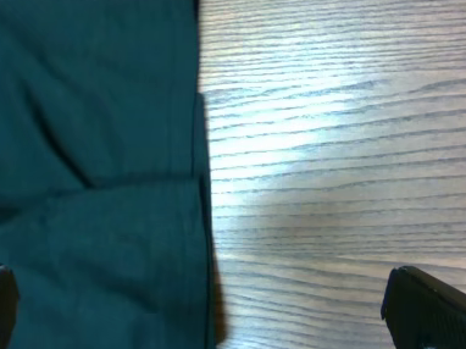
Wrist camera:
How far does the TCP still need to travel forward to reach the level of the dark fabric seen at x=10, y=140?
Along the gripper's pointing direction, the dark fabric lies ahead of the fingertips by 22.9 centimeters.
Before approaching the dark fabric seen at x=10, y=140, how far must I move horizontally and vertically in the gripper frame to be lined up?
To center the dark fabric seen at x=10, y=140 on the tool axis, the gripper moves 16.1 centimeters to the left and 6.6 centimeters down.
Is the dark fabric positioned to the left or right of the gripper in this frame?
Relative to the gripper, the dark fabric is on the left.
